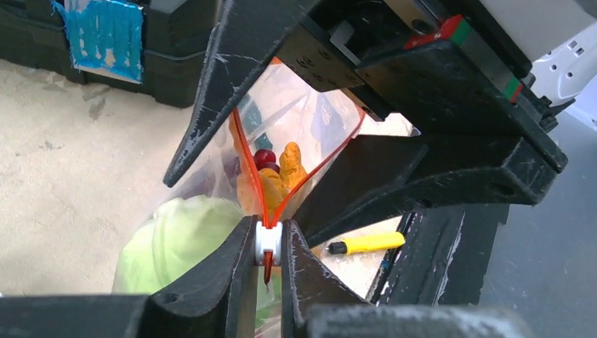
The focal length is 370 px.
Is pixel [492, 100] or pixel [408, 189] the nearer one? Pixel [492, 100].
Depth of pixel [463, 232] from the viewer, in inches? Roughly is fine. 19 in.
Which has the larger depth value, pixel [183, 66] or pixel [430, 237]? Pixel [430, 237].
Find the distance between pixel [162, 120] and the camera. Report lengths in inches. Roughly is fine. 17 in.
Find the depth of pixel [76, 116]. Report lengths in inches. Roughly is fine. 16 in.
